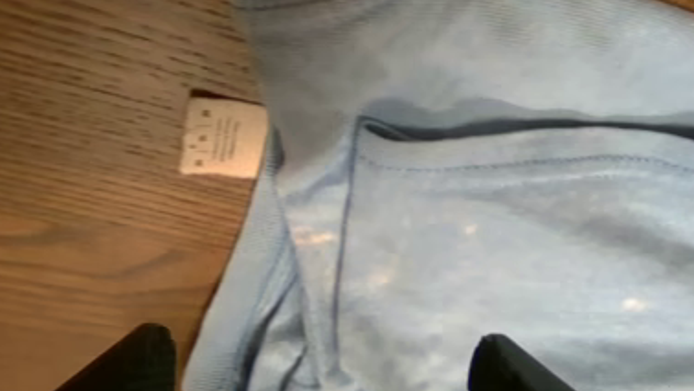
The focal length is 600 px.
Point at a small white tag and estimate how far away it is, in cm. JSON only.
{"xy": [224, 136], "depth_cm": 17.0}
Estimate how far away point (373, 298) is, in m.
0.210
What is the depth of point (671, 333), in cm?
21.1
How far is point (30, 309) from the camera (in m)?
0.216
